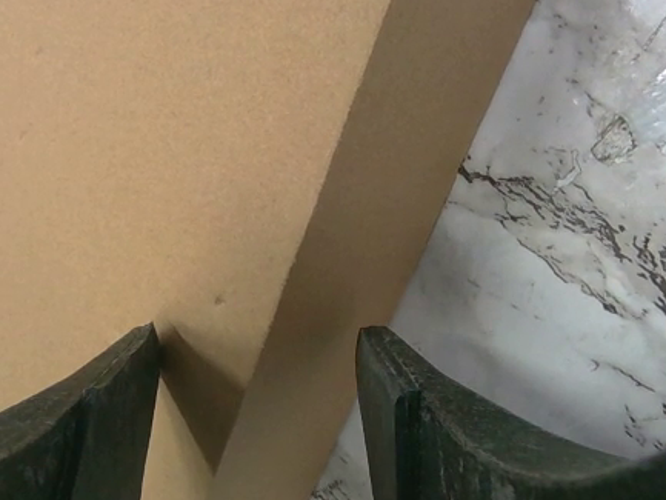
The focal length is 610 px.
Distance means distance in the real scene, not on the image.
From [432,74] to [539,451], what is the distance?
0.082m

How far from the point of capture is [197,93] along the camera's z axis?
0.133 metres

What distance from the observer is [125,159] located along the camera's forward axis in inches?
5.86

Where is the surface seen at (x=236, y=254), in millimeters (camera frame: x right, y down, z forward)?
(-21, 1, 130)

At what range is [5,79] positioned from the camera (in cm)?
18.0

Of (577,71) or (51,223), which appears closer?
(577,71)

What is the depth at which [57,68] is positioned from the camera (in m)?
0.163

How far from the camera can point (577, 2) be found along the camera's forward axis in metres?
0.146

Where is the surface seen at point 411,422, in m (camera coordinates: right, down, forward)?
(0.012, 0.026, 0.093)

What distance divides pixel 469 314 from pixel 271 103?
0.082m

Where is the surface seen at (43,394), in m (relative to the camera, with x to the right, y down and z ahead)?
(-0.047, 0.024, 0.095)

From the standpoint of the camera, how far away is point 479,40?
137 millimetres

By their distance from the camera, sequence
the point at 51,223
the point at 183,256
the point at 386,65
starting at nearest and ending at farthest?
the point at 386,65, the point at 183,256, the point at 51,223

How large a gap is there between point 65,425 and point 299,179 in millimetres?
62

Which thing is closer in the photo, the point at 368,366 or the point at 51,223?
the point at 368,366

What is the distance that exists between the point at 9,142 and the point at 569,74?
0.160 meters

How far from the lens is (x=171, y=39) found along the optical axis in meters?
0.136

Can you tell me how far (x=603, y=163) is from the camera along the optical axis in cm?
14.5

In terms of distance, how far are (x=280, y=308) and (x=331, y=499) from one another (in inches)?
3.98

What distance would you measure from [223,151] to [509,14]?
0.074m

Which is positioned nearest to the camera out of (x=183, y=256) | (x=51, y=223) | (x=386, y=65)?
(x=386, y=65)

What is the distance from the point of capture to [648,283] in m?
0.142

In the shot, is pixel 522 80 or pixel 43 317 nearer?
pixel 522 80
